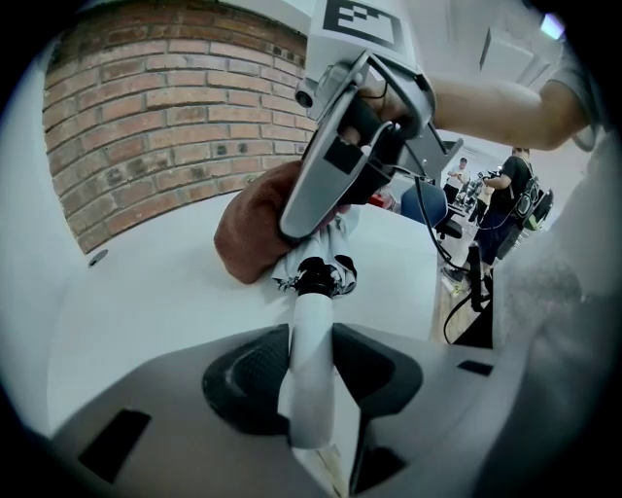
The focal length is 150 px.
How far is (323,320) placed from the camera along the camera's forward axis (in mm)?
112

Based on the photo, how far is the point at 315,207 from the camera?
10.0 cm

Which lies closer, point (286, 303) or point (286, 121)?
point (286, 303)

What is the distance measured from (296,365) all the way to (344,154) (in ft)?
0.491

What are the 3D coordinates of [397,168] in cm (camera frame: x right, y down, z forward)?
(7.5, -7.1, 10.5)

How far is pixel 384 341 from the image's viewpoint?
76 mm

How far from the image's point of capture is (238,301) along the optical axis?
15.2 cm

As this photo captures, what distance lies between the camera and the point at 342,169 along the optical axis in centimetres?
8.4

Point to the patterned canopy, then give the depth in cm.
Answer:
(326,276), 13.0 cm

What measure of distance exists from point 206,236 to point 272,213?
21.7 cm

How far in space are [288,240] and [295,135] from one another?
677 millimetres

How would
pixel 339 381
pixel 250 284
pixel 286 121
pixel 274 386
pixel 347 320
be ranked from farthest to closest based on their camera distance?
pixel 286 121 → pixel 250 284 → pixel 347 320 → pixel 339 381 → pixel 274 386

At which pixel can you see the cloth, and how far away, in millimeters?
(256, 239), 118 millimeters

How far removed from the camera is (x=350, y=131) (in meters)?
0.078

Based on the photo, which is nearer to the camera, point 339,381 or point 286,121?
point 339,381

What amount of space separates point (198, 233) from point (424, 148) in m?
0.359

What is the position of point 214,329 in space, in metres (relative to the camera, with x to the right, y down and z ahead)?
(-0.095, 0.077, 0.122)

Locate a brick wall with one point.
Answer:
(156, 117)

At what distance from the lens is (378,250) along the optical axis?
247mm

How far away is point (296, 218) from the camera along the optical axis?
0.105 m
